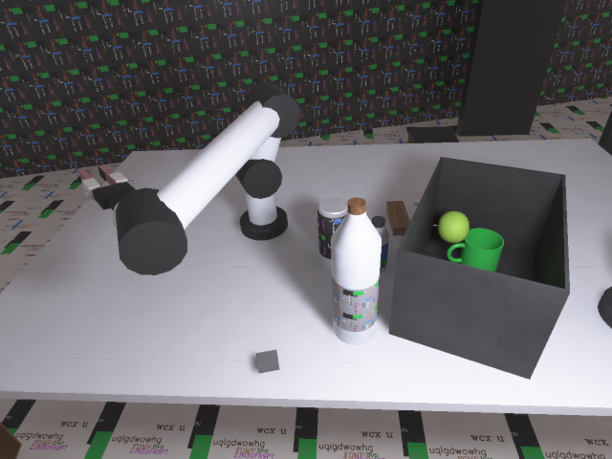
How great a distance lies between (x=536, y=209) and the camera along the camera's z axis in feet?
3.038

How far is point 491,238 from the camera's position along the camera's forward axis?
95.1cm

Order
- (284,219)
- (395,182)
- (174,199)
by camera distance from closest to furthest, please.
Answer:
(174,199)
(284,219)
(395,182)

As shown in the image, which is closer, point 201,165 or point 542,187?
point 201,165

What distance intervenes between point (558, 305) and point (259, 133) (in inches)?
24.99

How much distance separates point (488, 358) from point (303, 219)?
0.611 meters

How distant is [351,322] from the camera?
769 mm

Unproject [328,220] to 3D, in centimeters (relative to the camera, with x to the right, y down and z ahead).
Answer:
(5.3, -2.1, 94.4)

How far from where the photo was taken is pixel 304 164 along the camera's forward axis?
1.445 meters

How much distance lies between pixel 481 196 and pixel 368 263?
1.462 feet

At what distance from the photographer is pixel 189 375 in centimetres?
77.3

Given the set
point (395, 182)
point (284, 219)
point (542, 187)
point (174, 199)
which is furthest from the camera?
point (395, 182)

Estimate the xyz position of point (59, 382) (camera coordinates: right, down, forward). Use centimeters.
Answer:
(-47.5, 29.6, 77.7)

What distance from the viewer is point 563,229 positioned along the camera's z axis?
0.713m

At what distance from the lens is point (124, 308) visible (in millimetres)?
927

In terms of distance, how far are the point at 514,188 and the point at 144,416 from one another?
143.0 cm

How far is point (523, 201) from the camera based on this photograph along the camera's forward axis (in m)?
0.929

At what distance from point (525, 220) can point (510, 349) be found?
0.375 metres

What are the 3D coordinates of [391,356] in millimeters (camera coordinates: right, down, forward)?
(166, 246, 781)

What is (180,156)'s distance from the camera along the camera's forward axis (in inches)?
61.63

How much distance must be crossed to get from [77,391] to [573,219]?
4.099ft

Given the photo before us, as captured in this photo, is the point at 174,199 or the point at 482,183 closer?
the point at 174,199
